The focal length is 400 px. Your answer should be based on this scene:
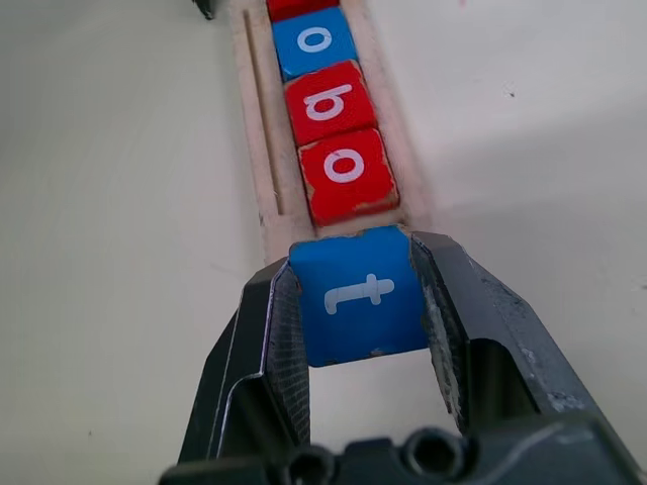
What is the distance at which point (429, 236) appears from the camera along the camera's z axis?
3.55 inches

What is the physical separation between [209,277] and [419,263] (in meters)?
0.09

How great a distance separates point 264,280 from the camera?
0.273 feet

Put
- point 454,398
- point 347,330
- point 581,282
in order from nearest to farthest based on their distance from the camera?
point 454,398 < point 347,330 < point 581,282

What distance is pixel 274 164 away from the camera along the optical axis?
146 millimetres

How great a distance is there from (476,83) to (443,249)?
11.1 centimetres

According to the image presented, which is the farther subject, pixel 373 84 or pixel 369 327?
pixel 373 84

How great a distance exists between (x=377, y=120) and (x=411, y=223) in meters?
0.04

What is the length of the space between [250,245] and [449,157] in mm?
82

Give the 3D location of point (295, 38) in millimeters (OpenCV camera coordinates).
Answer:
(-9, -79, 153)

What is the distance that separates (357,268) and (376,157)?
2.05 inches

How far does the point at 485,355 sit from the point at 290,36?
0.456 ft

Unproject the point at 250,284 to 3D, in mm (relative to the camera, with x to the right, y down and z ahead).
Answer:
(-14, 9, 84)

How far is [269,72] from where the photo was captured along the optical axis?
6.20 inches

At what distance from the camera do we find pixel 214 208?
0.16 meters

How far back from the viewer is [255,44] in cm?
16.4

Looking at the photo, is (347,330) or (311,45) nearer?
(347,330)

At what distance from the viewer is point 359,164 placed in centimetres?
13.3

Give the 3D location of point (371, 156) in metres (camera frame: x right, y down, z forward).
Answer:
(0.018, -0.029, 0.134)

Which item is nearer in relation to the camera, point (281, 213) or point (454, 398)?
point (454, 398)

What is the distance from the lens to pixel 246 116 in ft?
0.51

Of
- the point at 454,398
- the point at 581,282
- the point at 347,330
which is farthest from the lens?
the point at 581,282

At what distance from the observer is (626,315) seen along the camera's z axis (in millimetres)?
129
